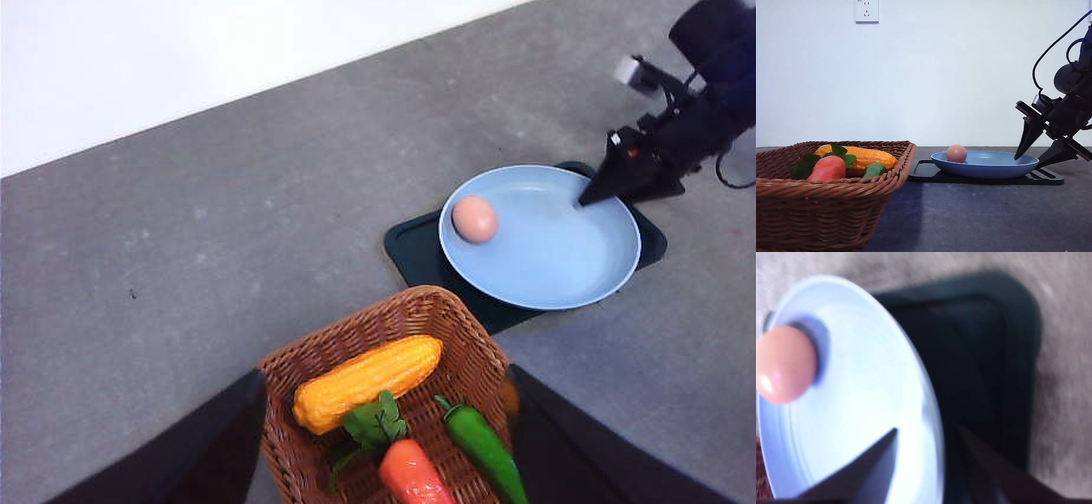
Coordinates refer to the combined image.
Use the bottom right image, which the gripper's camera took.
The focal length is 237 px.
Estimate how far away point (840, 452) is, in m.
0.175
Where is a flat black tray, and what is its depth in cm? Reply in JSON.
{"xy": [992, 356], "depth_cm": 10.6}
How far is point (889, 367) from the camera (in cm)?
13.4
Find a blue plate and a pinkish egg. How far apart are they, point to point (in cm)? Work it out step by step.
Blue plate: pixel (871, 393), depth ≈ 14.7 cm
Pinkish egg: pixel (781, 364), depth ≈ 15.3 cm
Offset in the image plane ≈ 6.1 cm
Depth offset = 15.3 - 14.7 = 0.6 cm
Total distance = sqrt(offset in the image plane^2 + depth offset^2) = sqrt(6.1^2 + 0.6^2) = 6.1 cm
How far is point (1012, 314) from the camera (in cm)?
9.8
